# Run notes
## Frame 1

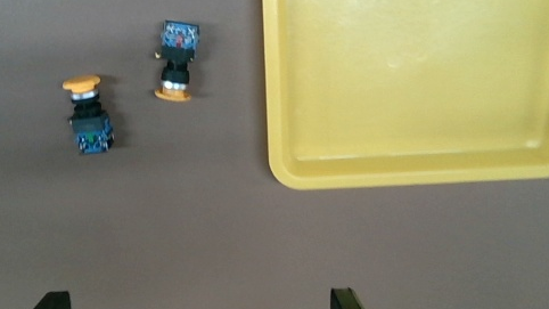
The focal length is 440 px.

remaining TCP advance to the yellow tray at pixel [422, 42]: 12.1 inches.
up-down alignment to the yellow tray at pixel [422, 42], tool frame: 4.8 inches up.
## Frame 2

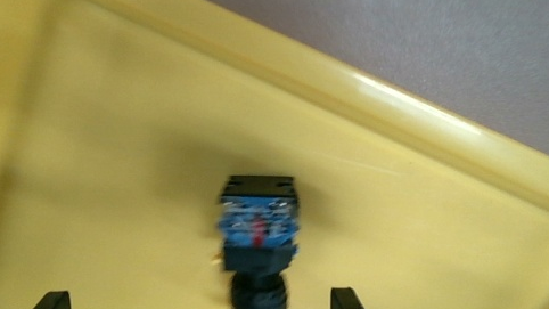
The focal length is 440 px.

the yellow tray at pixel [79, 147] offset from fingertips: 2.6 inches to the left, 1.8 inches up and 2.8 inches forward.
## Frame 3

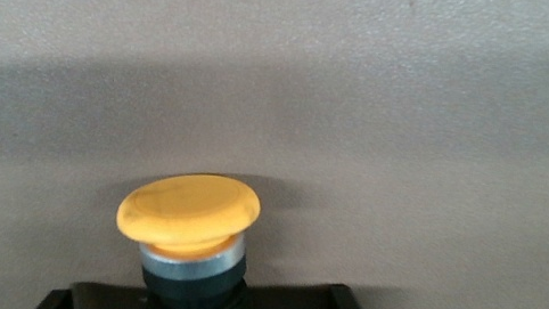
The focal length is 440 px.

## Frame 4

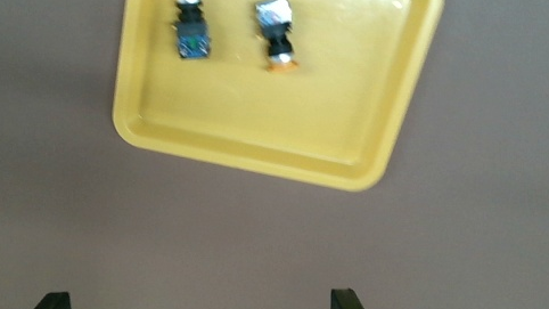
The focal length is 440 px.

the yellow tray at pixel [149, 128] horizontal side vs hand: Left.
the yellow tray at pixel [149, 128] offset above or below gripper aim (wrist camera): 1.0 inches up.
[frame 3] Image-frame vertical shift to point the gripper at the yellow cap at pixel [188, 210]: Up.
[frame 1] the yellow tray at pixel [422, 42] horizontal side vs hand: Right.
